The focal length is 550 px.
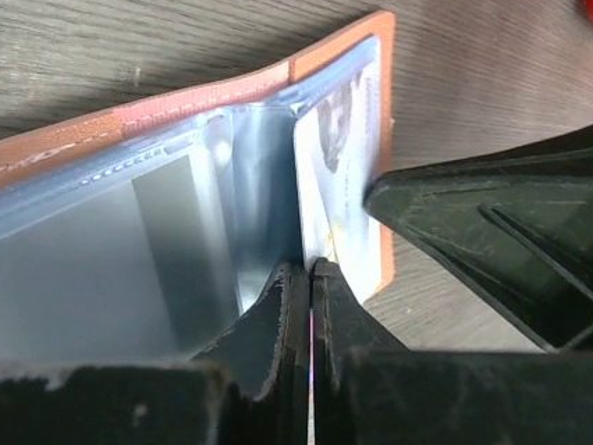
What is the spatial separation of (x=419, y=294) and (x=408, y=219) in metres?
0.087

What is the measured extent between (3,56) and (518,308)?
6.29 inches

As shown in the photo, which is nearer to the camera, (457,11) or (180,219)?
(180,219)

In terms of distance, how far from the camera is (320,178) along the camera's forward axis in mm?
149

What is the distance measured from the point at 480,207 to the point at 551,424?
0.141 meters

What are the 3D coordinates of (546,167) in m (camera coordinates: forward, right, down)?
(0.156, 0.073, -0.016)

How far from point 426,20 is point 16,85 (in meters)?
0.139

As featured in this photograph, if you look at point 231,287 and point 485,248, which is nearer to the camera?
point 231,287

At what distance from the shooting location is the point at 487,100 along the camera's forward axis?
245 millimetres

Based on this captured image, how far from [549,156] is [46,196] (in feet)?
0.446

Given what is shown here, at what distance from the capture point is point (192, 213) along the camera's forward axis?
128 mm

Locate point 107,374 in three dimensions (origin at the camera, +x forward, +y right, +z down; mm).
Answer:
(34, -12, 9)

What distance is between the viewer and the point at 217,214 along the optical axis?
13.3cm

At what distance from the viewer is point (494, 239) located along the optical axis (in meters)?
0.171

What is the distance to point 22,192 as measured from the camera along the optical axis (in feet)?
0.327

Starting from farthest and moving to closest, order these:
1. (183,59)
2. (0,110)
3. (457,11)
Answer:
(457,11), (183,59), (0,110)

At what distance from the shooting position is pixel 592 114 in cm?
38.6

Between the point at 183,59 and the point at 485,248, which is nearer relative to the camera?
the point at 183,59

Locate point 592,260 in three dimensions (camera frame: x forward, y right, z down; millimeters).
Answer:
(167, 93, 12)

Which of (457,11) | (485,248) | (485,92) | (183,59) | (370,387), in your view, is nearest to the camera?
(370,387)

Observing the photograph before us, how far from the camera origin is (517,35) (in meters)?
0.247

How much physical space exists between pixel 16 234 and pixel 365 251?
116 millimetres

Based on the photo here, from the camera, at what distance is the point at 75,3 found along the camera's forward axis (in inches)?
3.92
